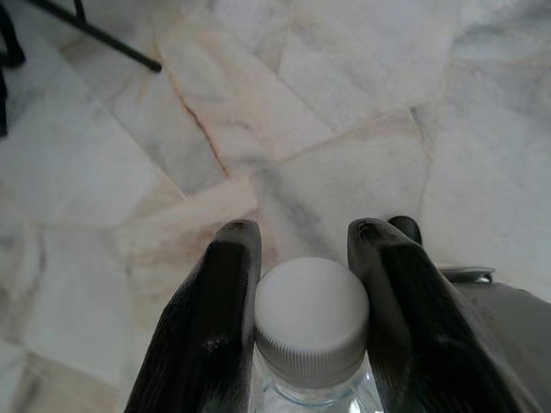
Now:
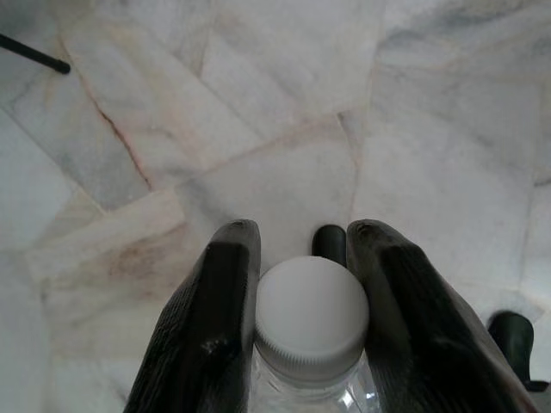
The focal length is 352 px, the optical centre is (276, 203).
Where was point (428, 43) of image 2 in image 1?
[508, 37]
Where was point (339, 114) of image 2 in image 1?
[412, 108]
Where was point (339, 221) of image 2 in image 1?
[409, 213]
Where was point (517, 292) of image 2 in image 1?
out of view
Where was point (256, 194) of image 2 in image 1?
[326, 184]
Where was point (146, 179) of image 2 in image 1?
[224, 167]
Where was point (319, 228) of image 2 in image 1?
[388, 218]
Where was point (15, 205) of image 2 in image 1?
[109, 187]
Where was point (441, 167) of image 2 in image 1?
[519, 162]
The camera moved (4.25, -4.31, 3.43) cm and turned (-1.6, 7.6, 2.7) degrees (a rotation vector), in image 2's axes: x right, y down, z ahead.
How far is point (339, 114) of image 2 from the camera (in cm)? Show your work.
In image 1: (412, 108)
Lens distortion: small
With the camera's turn undone = (412, 108) rotated by (1.6, -7.6, -2.7) degrees = (357, 96)
Parallax in x = 357 - 339 = 18 px
Pixels from centre = 357 - 276 = 81 px
Depth = (focal length * move right - pixels from centre * move ahead) / parallax = (352 * 4.25 - 81 * 3.43) / 18 = (1496 - 277.83) / 18 = 1218.17 / 18 = 67.7 cm
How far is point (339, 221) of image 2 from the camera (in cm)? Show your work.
In image 1: (409, 213)
Lens distortion: small
With the camera's turn undone = (409, 213) rotated by (1.6, -7.6, -2.7) degrees = (358, 198)
Parallax in y = 198 - 221 = -23 px
Pixels from centre = 198 - 203 = -5 px
Depth = (focal length * move down - pixels from centre * move ahead) / parallax = (352 * (-4.31) - (-5) * 3.43) / (-23) = (-1517.12 - (-17.15)) / (-23) = -1499.97 / (-23) = 65.2 cm
